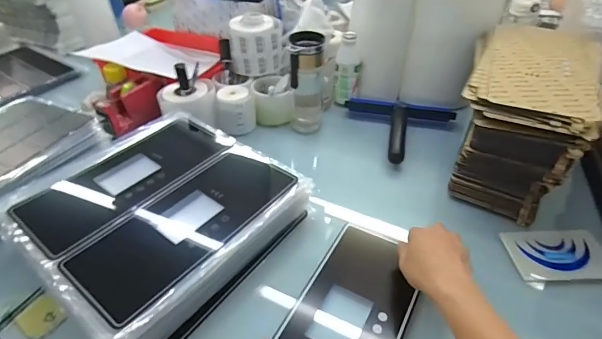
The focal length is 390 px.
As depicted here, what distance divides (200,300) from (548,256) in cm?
46.1

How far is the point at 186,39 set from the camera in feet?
3.29

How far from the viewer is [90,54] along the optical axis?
0.83 metres

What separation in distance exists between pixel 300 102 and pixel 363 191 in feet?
0.87

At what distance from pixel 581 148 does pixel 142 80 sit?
2.443ft

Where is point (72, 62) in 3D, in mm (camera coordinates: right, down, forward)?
(-609, -286, 1040)

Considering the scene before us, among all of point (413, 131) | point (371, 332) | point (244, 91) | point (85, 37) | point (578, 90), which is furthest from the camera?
point (85, 37)

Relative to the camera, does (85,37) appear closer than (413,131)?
No

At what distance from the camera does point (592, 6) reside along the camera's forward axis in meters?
0.88

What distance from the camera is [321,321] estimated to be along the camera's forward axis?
46.4 centimetres

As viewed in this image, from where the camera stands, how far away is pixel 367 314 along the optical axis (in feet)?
1.55

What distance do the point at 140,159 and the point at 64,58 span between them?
646mm

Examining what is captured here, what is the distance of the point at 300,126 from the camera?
77.3 cm

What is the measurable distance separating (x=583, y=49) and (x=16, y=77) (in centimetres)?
128.5

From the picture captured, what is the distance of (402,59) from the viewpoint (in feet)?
2.65

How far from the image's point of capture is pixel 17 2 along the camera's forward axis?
99.2 cm

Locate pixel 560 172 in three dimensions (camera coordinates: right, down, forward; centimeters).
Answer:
(34.9, 0.4, 52.4)

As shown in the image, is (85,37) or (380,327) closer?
(380,327)

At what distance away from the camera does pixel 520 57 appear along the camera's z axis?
23.26 inches

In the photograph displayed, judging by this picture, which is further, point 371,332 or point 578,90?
point 578,90

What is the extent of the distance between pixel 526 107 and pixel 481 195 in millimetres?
162

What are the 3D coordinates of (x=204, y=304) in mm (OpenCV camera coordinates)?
(-116, 161, 466)

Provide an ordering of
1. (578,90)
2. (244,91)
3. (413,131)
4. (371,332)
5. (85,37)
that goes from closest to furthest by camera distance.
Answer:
(371,332)
(578,90)
(244,91)
(413,131)
(85,37)
